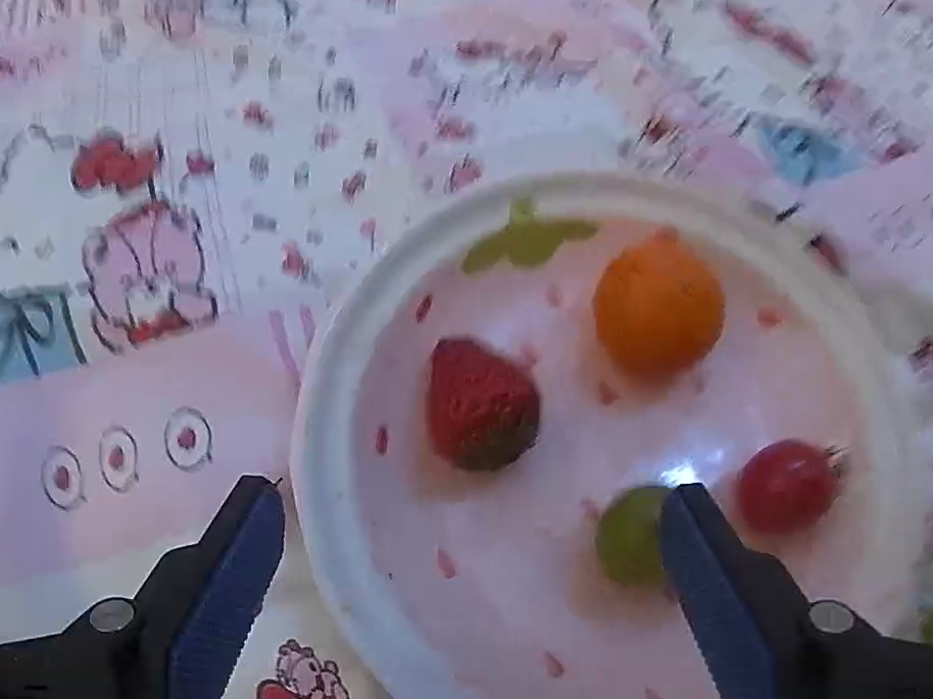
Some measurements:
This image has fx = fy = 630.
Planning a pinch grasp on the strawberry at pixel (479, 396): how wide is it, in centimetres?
around 3.2 centimetres
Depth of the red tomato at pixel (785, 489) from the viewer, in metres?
around 0.168 metres
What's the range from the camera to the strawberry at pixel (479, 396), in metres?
around 0.170 metres
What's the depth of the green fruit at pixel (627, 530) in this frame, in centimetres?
around 16.0 centimetres
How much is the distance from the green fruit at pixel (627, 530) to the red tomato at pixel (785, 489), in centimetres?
around 5.3 centimetres
